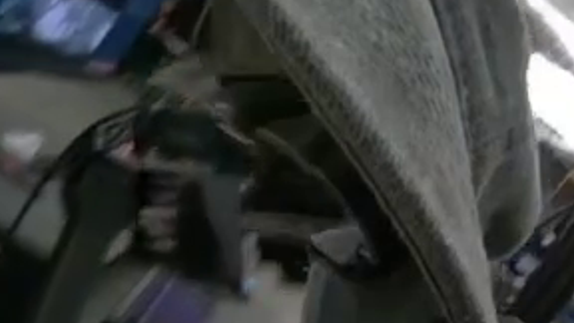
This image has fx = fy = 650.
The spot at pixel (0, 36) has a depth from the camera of 1145 mm.
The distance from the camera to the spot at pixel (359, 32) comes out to 86 mm.
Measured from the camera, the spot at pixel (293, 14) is 82 mm away.
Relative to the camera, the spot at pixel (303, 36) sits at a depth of 82 mm.
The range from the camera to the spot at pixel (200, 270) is 353 mm.
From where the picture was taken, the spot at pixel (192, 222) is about 354 mm away.
